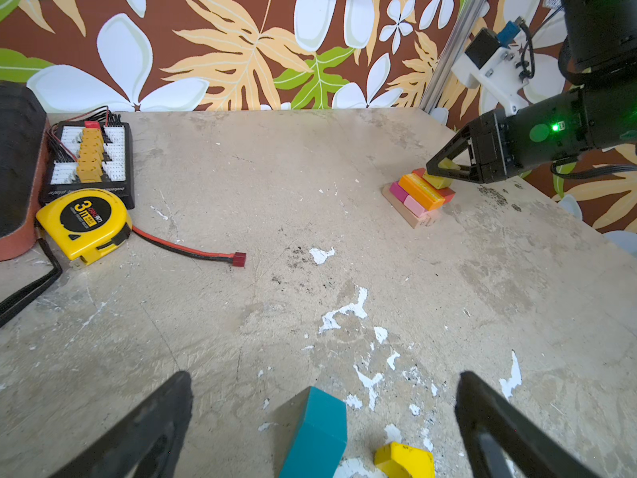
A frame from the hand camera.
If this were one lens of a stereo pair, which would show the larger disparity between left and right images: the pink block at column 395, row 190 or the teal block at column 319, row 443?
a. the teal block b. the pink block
a

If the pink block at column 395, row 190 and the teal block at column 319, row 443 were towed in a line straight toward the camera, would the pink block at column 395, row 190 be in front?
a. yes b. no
b

